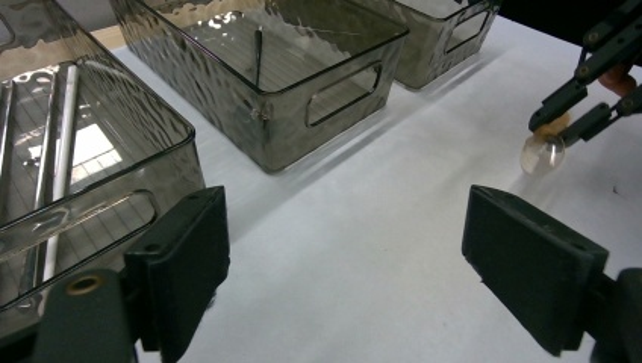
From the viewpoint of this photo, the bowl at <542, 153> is nine inches away.
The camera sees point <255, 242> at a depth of nine inches.
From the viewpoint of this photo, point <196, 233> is three inches away.
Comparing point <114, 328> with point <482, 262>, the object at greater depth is point <482, 262>.
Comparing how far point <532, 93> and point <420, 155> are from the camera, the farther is point <532, 93>.
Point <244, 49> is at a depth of fifteen inches.
